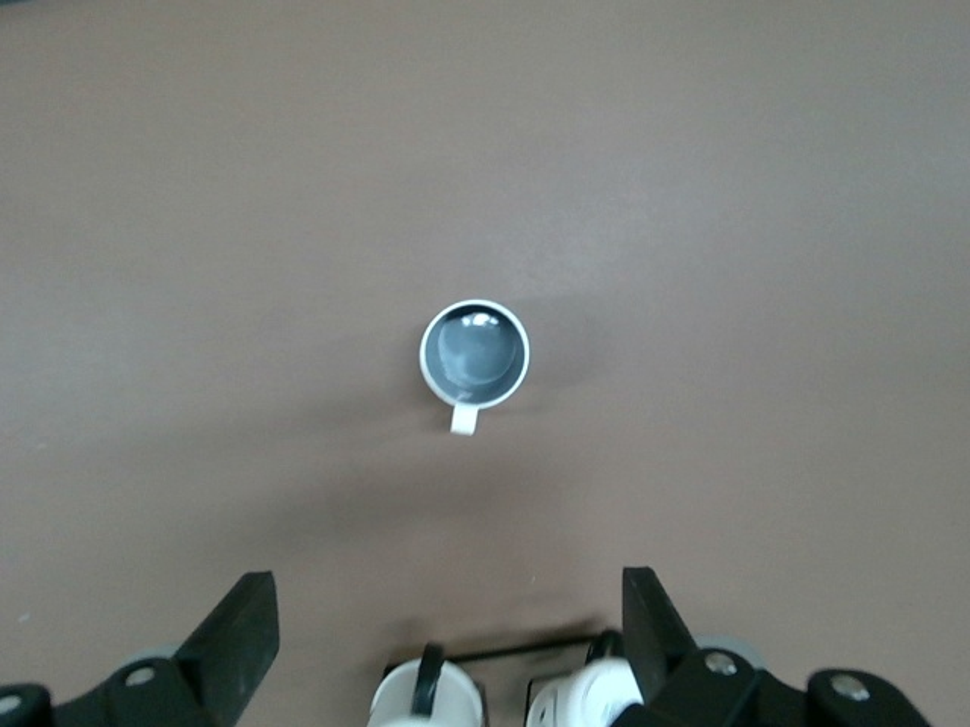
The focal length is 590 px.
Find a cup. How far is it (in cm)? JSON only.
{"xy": [473, 356], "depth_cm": 50.8}
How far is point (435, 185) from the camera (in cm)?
52.9
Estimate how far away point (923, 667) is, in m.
0.569
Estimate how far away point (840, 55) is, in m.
0.514
